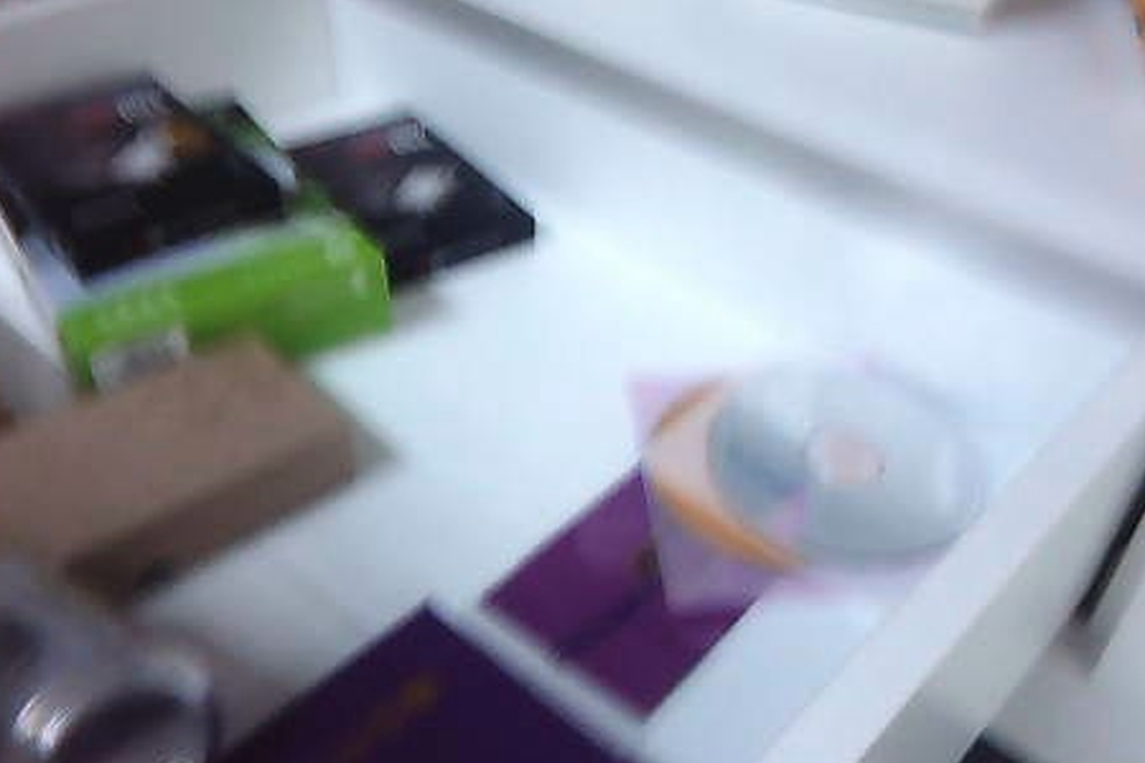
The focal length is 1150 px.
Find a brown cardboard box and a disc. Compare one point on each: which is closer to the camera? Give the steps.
Brown cardboard box: pixel (118, 489), depth ≈ 43.8 cm
Disc: pixel (843, 466), depth ≈ 50.1 cm
Comparison: 43.8 < 50.1
Answer: brown cardboard box
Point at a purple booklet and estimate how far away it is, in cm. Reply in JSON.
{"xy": [589, 593], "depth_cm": 44.6}
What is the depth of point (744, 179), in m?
0.54
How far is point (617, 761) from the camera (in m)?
0.37
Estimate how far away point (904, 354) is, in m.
0.53
